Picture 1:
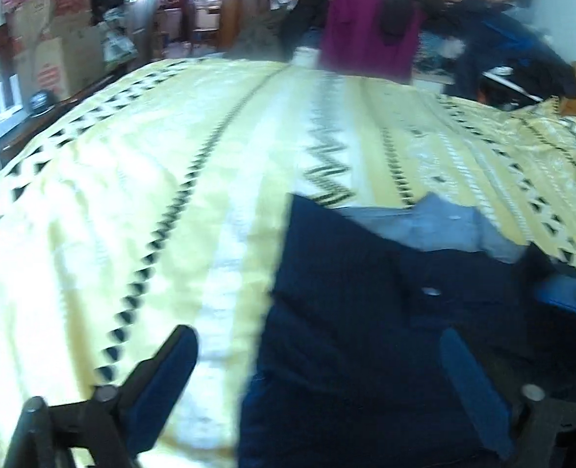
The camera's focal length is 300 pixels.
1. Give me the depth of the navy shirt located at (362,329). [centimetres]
Depth: 26.6 centimetres.
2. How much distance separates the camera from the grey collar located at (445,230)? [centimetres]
Looks like 40.2 centimetres.
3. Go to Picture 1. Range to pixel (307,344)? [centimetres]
It's about 25.4 centimetres away.
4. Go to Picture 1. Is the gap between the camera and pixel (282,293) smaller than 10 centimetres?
no
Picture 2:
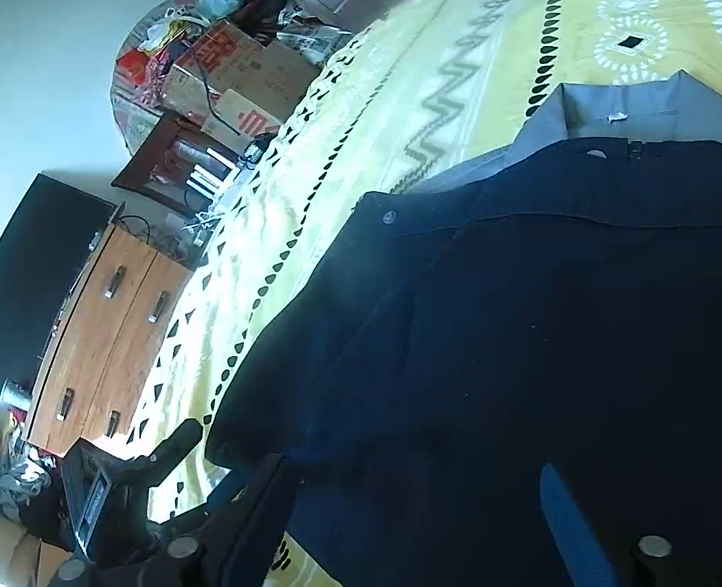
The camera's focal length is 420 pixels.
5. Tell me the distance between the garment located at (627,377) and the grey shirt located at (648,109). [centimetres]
That's roughly 20.8 centimetres.
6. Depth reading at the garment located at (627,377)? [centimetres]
15.3 centimetres from the camera.
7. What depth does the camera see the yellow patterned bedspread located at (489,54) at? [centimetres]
Estimated at 47.3 centimetres.
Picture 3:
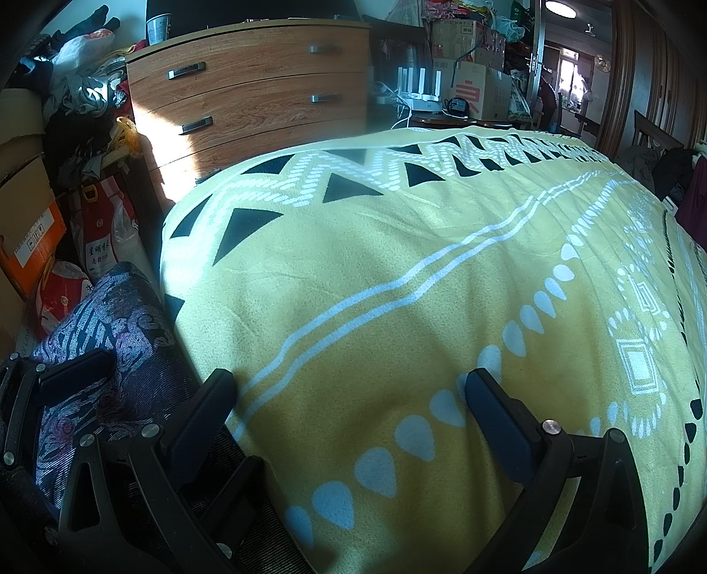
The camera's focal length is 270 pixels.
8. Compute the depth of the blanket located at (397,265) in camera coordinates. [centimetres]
It's about 14.3 centimetres away.
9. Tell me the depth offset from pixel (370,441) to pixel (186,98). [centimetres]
46.9 centimetres.
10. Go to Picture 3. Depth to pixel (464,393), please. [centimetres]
10.3 centimetres from the camera.
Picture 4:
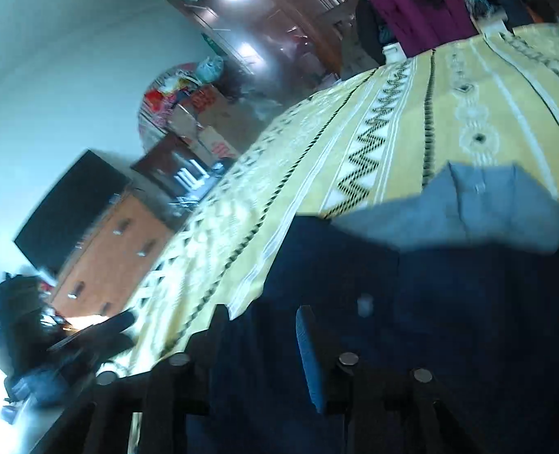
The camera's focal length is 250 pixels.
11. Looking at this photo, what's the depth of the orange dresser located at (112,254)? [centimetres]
It's about 122.0 centimetres away.
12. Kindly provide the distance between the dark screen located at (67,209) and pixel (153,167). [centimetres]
They're about 75.9 centimetres apart.
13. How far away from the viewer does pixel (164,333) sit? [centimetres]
It's about 47.2 centimetres away.
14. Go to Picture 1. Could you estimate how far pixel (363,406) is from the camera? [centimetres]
I'd estimate 21.0 centimetres.
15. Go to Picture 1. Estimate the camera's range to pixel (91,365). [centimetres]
That's 22.8 centimetres.
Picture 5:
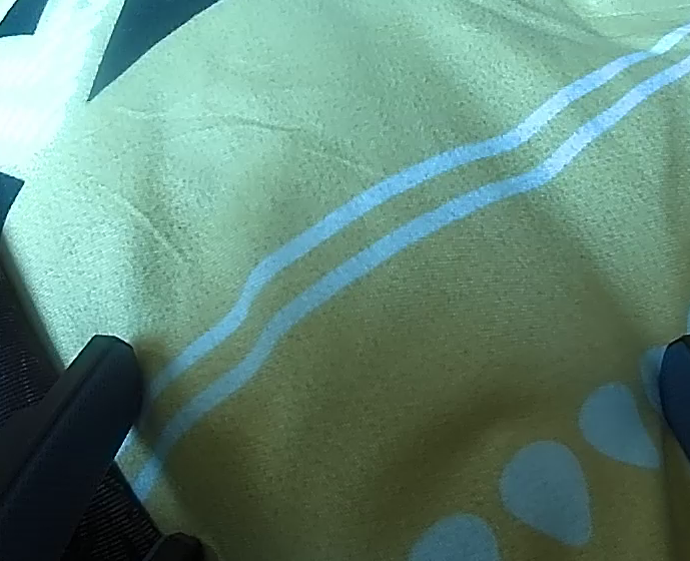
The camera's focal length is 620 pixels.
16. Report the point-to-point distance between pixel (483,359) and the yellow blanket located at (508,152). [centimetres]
I'd say 4.8 centimetres.
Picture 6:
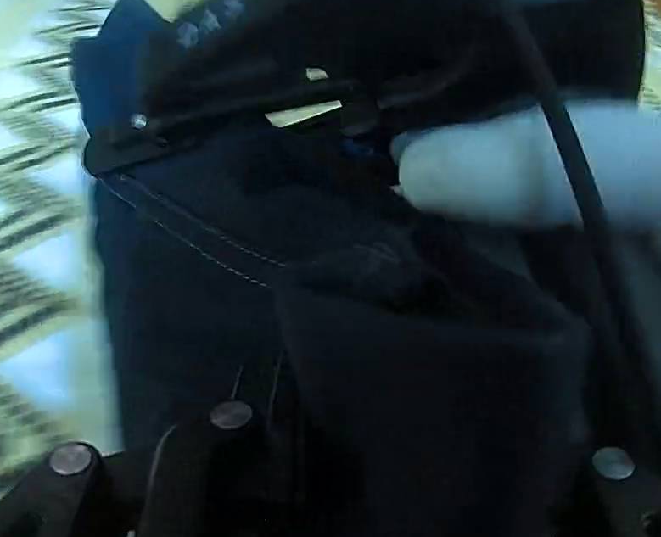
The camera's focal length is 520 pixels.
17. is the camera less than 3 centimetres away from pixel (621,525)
no
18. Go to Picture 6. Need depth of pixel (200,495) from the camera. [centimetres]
About 7.3 centimetres from the camera.
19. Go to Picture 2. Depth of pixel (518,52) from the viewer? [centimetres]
About 42.5 centimetres.
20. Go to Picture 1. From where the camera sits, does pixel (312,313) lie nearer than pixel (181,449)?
no
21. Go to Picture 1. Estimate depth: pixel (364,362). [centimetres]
Maybe 24.0 centimetres.
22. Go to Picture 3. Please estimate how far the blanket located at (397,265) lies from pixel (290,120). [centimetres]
Close to 92.4 centimetres.
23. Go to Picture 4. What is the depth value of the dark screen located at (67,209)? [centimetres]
It's roughly 127.9 centimetres from the lens.
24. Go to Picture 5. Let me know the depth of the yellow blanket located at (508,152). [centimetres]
About 12.9 centimetres from the camera.
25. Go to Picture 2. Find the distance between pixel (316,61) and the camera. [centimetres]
It's 197.5 centimetres away.
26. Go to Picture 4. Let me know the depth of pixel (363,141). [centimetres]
Close to 50.8 centimetres.
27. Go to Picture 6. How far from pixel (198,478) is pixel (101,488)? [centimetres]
I'd say 1.8 centimetres.
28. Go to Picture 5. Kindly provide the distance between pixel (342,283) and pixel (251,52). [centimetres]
approx 6.6 centimetres
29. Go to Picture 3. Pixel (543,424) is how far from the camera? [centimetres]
Approximately 6.2 centimetres.
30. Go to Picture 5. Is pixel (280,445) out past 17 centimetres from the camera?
no
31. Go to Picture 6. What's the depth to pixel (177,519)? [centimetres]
Pixel (177,519) sits about 6.8 centimetres away.
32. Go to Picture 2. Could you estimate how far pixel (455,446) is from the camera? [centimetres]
Maybe 19.9 centimetres.
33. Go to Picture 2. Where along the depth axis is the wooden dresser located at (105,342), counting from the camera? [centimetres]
It's 133.0 centimetres away.
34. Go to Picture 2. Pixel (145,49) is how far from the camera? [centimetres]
175.3 centimetres.
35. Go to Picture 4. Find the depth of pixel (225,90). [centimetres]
Roughly 204.1 centimetres.
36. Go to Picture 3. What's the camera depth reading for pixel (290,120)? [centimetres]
81.2 centimetres, roughly.
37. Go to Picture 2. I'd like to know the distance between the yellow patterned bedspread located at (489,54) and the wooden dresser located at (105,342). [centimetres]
About 145.3 centimetres, straight-line.
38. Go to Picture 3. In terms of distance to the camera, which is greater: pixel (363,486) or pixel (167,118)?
Pixel (167,118) is the farther one.
